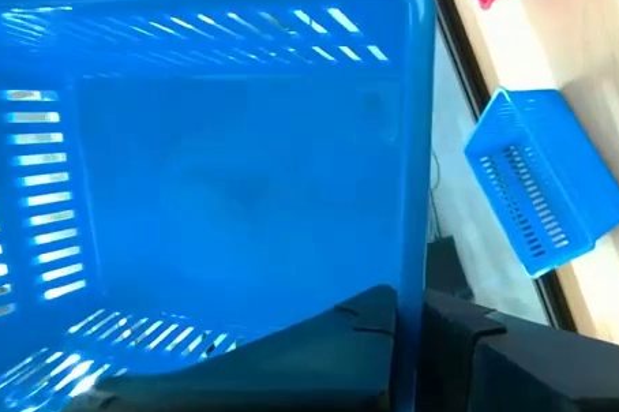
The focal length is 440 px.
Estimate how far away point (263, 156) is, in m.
0.151
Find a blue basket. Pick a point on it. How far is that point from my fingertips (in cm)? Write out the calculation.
Where the fingertips would meet: pixel (400, 305), depth ≈ 11.0 cm
Blue basket: pixel (511, 164), depth ≈ 46.6 cm
Ahead = object depth - fingertip depth = 46.6 - 11.0 = 35.6 cm
Right of the fingertips ≈ 15.1 cm
Down from the fingertips ≈ -8.7 cm
Straight-line distance = √(ahead² + right² + down²) = √(35.6² + 15.1² + (-8.7)²) = 39.6 cm
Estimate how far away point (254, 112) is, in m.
0.149
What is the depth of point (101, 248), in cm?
18.0
